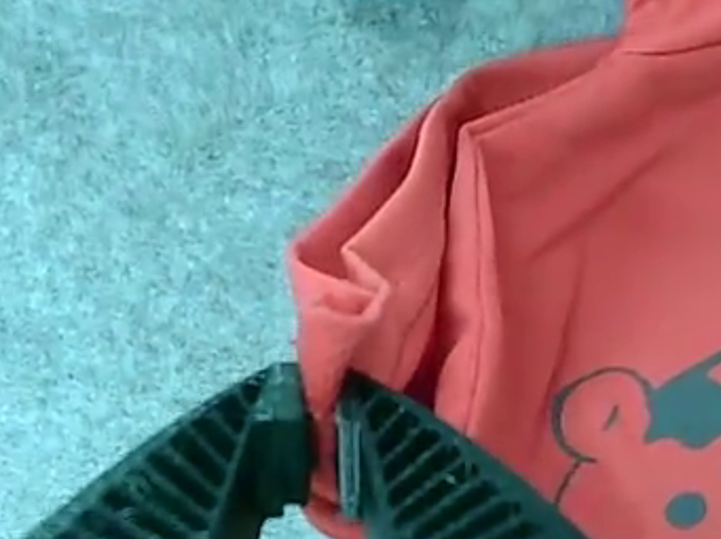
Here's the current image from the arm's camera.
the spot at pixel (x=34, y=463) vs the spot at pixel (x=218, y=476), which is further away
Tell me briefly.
That would be the spot at pixel (x=34, y=463).

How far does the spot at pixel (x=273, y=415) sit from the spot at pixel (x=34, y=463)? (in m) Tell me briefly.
Around 0.18 meters.

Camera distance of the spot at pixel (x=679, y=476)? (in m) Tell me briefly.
Looks like 0.23 meters.

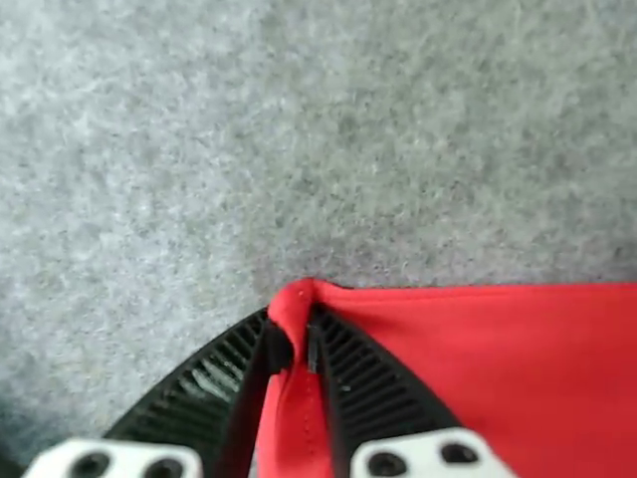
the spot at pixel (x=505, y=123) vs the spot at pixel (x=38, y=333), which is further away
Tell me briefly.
That would be the spot at pixel (x=38, y=333).

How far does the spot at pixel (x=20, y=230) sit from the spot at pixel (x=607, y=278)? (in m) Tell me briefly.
Around 0.14 meters.

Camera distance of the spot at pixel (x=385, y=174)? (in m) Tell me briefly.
Looks like 0.10 meters.

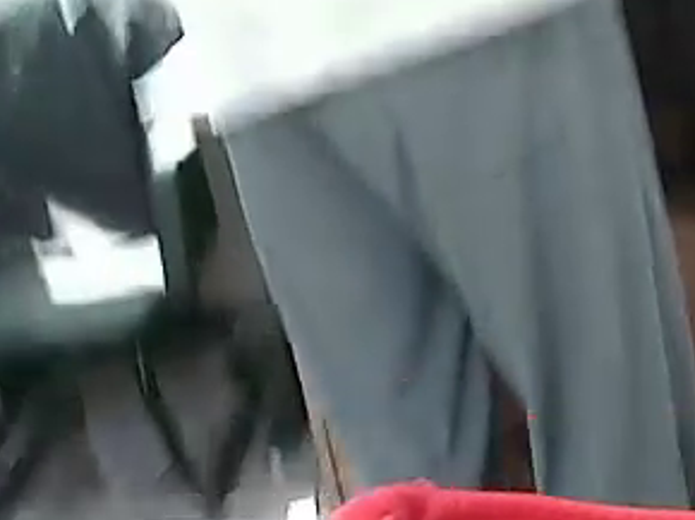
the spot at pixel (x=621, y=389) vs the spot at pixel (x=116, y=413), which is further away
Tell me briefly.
That would be the spot at pixel (x=116, y=413).

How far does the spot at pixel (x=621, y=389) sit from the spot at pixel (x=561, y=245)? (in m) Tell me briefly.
Around 0.15 meters.

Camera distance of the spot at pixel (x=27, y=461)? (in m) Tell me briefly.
Looks like 2.26 meters.

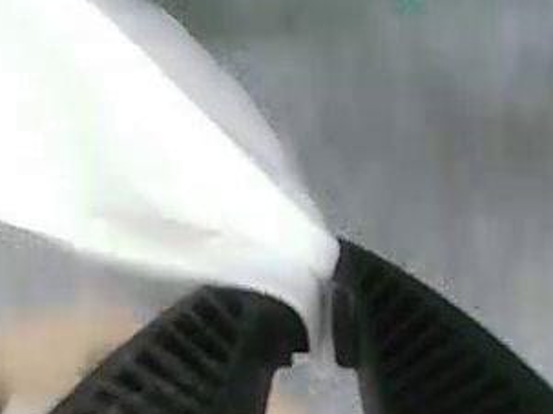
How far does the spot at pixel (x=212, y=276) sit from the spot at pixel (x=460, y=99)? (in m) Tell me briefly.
Around 0.09 meters.

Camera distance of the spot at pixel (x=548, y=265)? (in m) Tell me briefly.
Looks like 0.20 meters.

